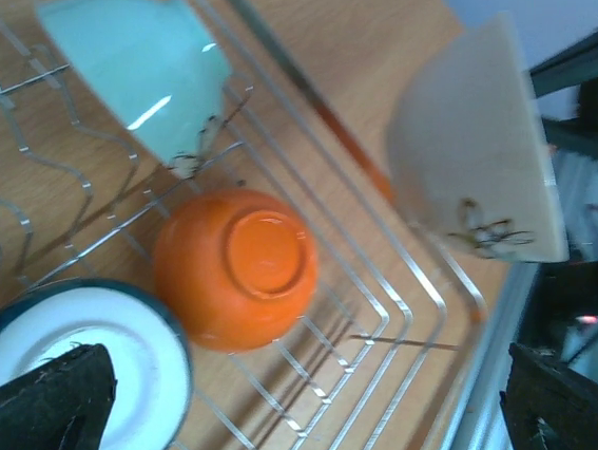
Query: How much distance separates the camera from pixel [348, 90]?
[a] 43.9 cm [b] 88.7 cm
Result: a
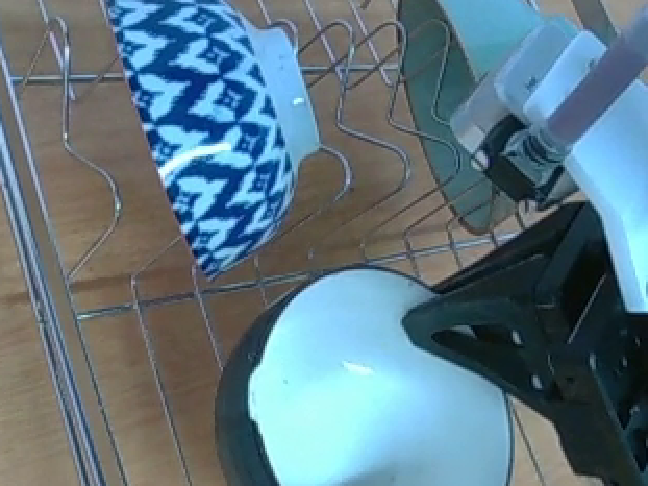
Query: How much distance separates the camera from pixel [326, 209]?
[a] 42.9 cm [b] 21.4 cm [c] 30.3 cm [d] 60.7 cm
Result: a
